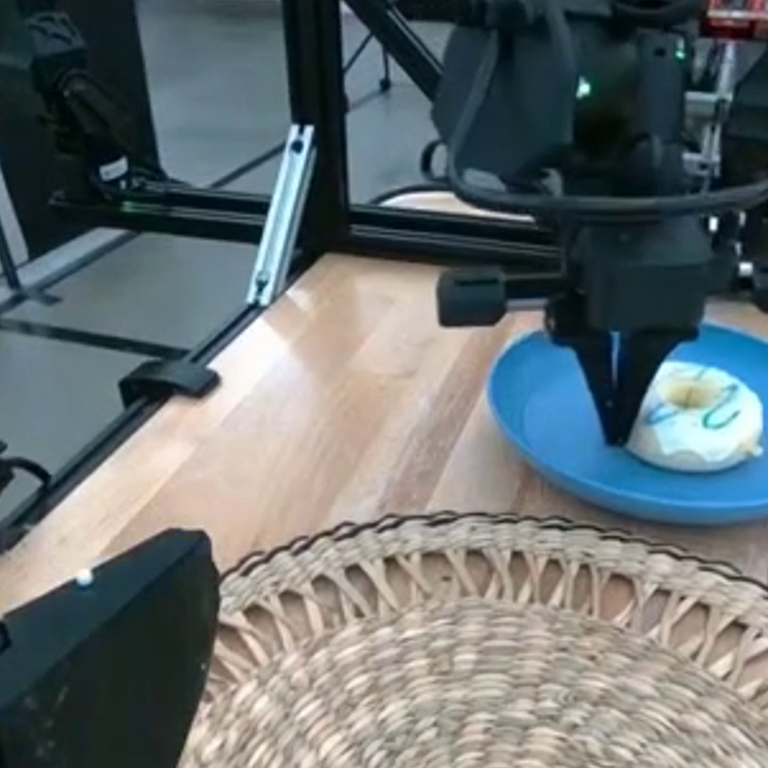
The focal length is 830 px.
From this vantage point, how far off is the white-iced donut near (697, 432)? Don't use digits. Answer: Sixteen inches.
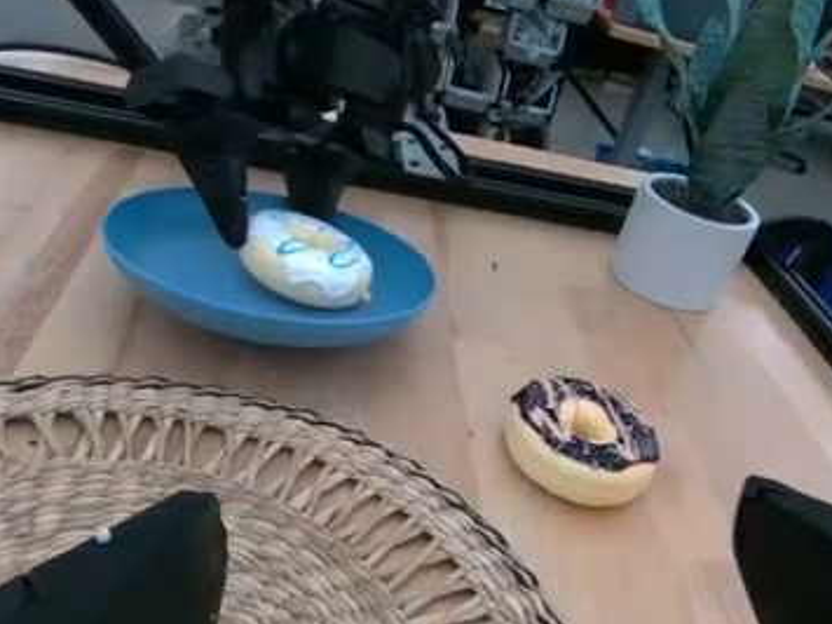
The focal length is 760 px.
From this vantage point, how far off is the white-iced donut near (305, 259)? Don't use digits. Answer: Seventeen inches.
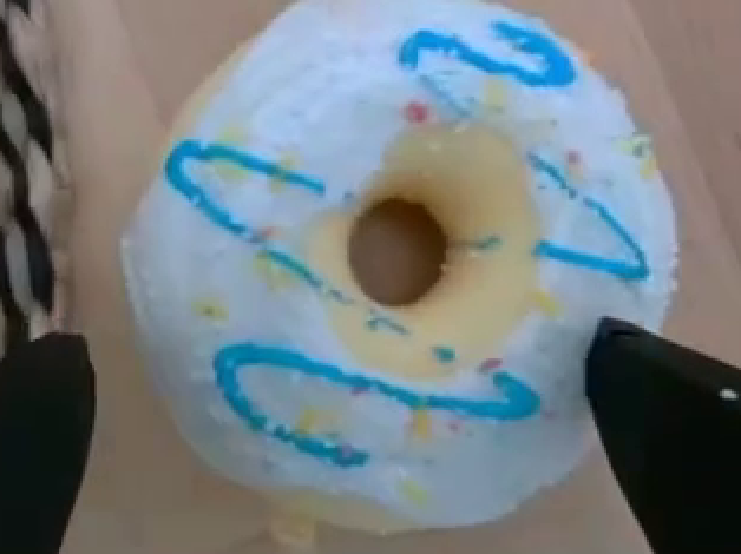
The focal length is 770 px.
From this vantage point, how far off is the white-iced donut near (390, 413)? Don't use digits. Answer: Four inches.
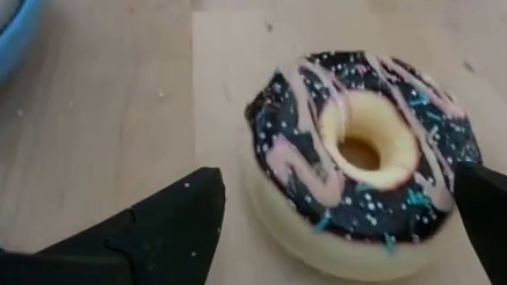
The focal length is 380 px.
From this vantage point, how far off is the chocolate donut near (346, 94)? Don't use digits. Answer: Four inches.
